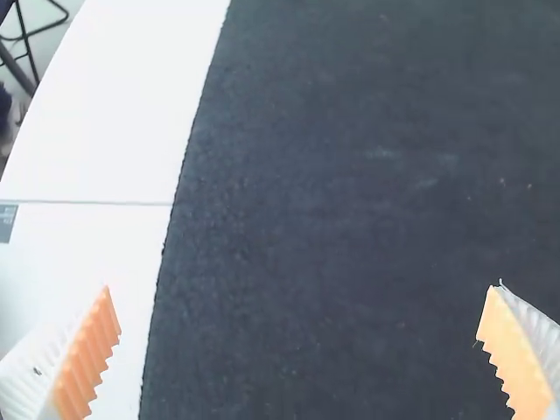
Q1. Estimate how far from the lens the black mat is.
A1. 40.8 centimetres.

